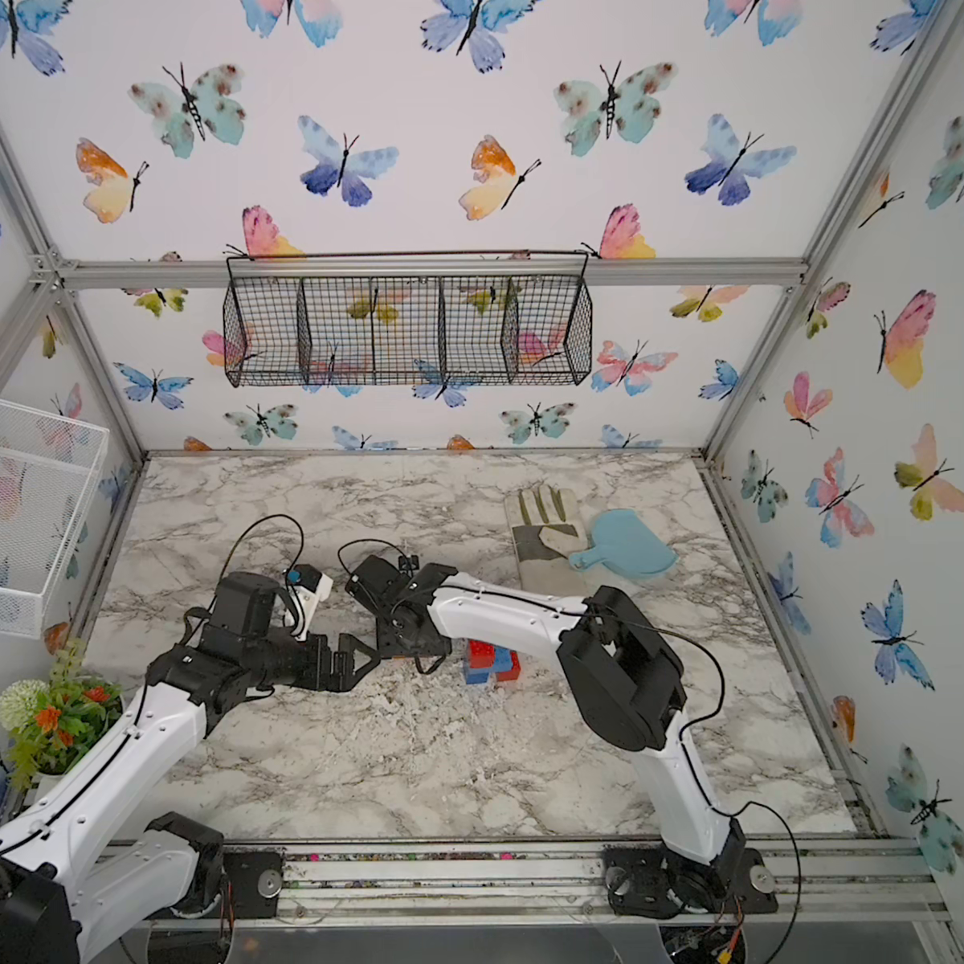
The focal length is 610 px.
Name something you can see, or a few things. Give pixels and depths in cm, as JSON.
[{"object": "grey white work glove", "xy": [557, 513], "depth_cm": 112.3}, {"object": "potted artificial flower plant", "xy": [51, 723], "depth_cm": 69.1}, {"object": "aluminium front rail", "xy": [484, 880], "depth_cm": 76.4}]
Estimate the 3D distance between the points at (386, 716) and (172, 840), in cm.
34.1
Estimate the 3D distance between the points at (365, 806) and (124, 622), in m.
0.490
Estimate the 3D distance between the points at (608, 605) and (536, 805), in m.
0.402
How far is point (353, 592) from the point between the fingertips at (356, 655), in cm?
8.5
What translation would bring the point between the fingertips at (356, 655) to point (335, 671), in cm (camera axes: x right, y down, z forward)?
-1.8, -0.4, -9.4
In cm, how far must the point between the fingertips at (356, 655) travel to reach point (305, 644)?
10.4
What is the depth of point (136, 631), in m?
0.985
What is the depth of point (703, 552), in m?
1.081
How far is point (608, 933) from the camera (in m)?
0.723
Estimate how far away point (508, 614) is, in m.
0.611
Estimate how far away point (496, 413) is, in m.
1.211
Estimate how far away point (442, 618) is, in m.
0.674
